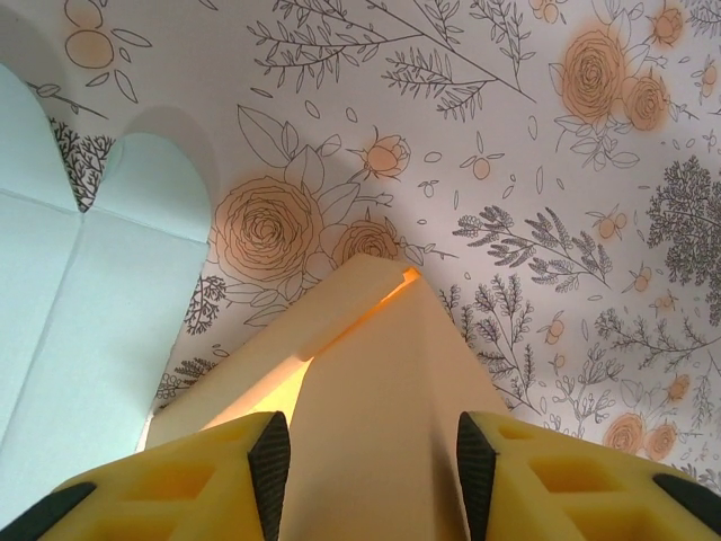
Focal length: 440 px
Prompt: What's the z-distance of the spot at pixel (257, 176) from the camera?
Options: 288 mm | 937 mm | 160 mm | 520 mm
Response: 160 mm

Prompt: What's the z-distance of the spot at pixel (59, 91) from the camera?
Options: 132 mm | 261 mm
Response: 132 mm

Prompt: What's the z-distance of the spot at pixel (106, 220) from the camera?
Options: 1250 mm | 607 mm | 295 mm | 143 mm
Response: 143 mm

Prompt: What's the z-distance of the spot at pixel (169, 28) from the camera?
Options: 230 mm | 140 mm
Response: 140 mm

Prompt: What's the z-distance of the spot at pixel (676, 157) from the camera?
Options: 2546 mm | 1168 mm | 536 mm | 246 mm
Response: 246 mm

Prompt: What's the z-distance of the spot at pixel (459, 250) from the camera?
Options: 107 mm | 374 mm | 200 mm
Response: 200 mm

